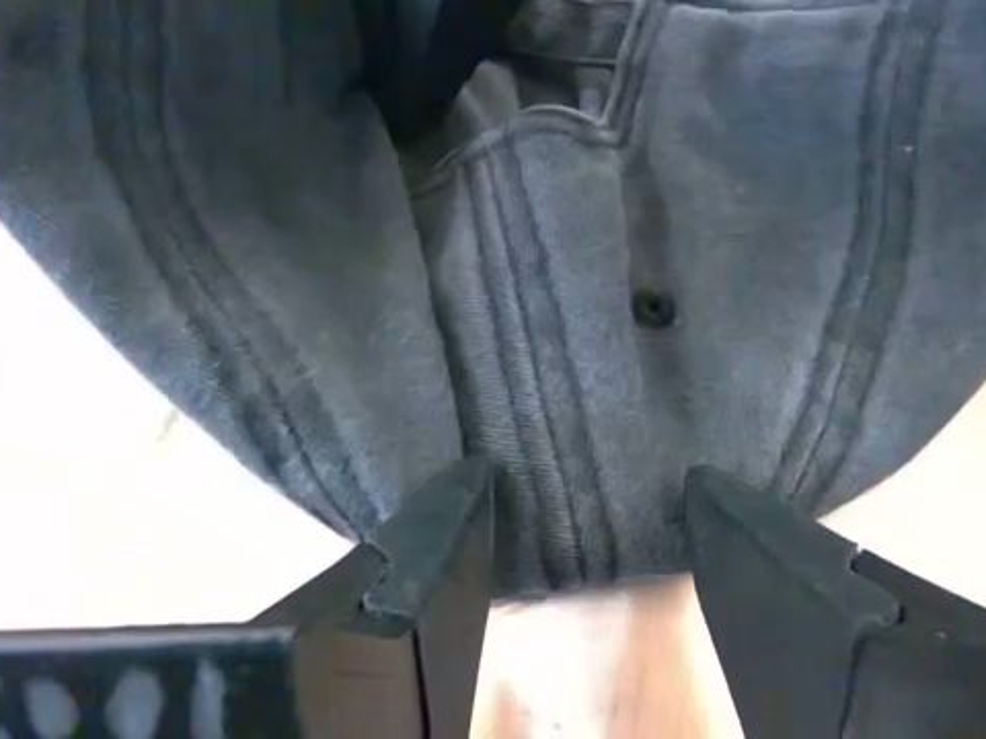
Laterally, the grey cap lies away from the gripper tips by 27mm to the right.
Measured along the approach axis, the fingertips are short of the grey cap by 39mm.
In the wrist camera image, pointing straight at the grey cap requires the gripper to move up.
